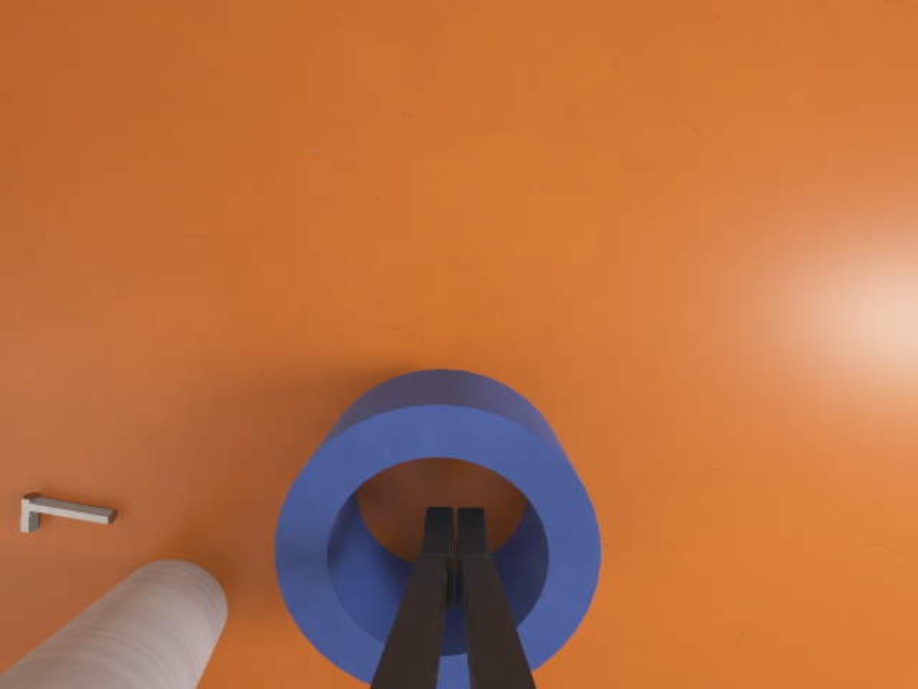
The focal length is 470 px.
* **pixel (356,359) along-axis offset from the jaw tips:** 2.8 cm
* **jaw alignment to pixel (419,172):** 1.4 cm left; 13.5 cm up
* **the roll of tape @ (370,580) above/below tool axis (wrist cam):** 2.5 cm down
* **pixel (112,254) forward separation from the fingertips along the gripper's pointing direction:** 2.6 cm
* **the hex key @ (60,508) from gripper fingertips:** 17.1 cm
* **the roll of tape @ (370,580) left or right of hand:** Left
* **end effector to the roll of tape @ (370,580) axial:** 0.6 cm
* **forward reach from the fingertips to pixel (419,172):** 2.6 cm
